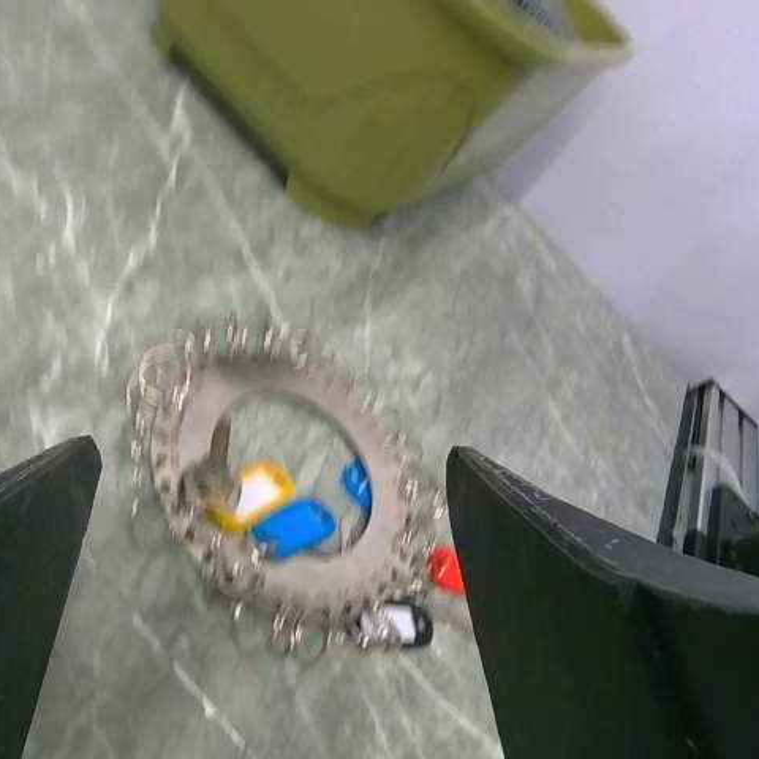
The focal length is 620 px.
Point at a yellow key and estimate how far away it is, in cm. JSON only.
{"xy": [266, 483], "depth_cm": 27.9}
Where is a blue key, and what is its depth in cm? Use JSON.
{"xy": [298, 528], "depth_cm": 27.0}
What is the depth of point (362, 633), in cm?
26.9
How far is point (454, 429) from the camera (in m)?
0.384
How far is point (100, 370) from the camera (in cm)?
27.0
